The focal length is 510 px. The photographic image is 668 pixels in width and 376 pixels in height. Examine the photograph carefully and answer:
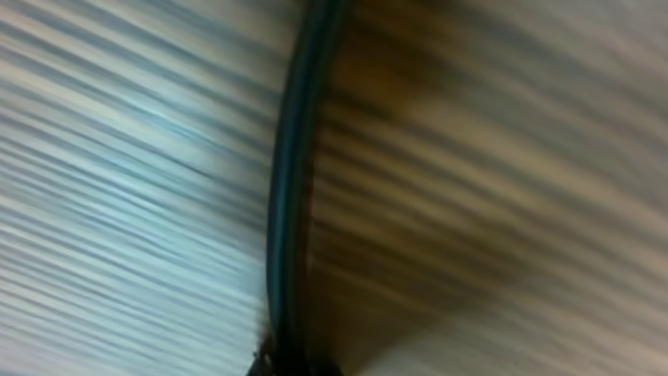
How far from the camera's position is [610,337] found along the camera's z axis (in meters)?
0.090

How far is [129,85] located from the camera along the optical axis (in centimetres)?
6.6

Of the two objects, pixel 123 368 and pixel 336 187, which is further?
pixel 123 368

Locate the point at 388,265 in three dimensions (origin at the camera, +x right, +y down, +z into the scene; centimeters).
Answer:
(0.9, 1.2, 8.2)

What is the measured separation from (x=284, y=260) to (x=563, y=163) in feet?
0.140

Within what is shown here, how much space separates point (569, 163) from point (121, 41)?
0.062 meters

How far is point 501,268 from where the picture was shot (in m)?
0.082

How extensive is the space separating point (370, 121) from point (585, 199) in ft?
0.109

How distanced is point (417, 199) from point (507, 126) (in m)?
0.016

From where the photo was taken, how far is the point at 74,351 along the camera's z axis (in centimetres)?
9.7

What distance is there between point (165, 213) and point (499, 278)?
0.177 ft

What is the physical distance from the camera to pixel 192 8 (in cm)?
6.1

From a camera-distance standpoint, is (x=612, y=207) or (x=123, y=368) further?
(x=123, y=368)

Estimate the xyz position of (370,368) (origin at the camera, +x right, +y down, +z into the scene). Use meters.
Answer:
(0.007, 0.034, 0.097)

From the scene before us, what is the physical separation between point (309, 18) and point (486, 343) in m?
0.065

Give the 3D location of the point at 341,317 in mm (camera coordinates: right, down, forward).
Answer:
(1, 23, 89)

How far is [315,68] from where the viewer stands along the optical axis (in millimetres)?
64

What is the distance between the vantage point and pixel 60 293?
0.290ft

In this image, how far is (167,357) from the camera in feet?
0.319

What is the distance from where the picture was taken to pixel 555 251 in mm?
80
